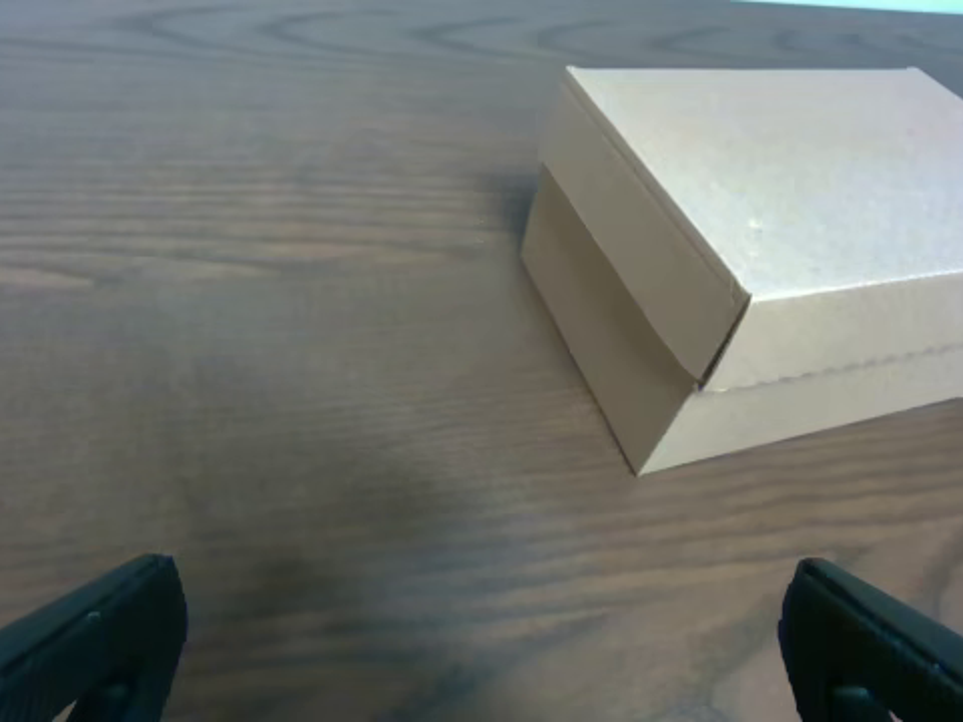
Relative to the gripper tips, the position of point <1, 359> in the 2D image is higher.
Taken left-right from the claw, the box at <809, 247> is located 10.2 cm right.
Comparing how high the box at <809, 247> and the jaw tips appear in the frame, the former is higher.
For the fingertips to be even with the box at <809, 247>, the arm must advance 12.4 cm.
